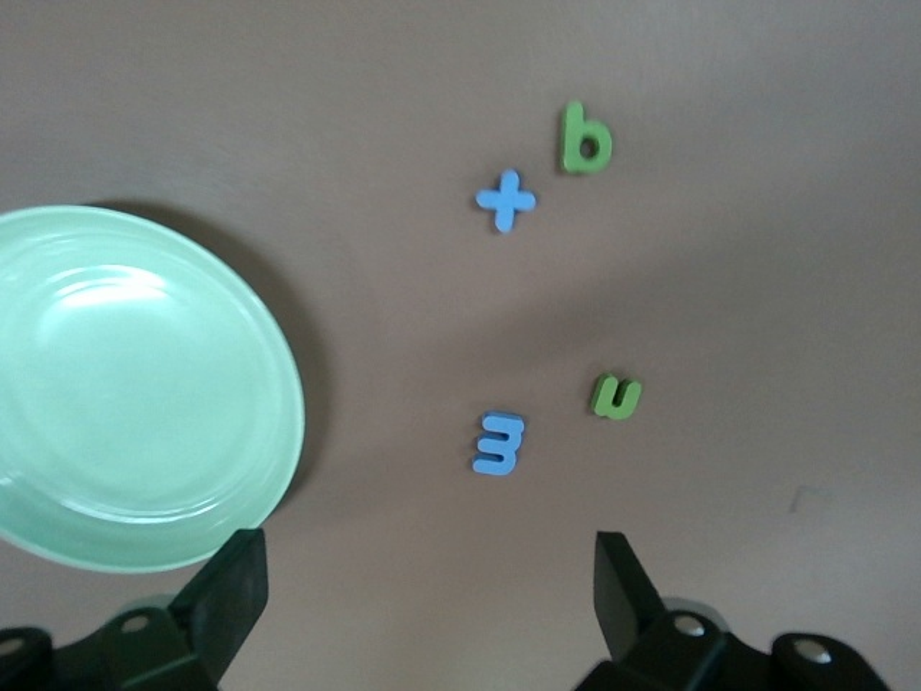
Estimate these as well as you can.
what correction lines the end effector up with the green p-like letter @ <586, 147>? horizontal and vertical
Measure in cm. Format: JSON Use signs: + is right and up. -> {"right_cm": 7.2, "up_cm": 15.5}
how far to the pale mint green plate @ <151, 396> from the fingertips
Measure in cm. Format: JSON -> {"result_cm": 21.6}
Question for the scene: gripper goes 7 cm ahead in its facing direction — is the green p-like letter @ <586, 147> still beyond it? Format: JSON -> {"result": true}
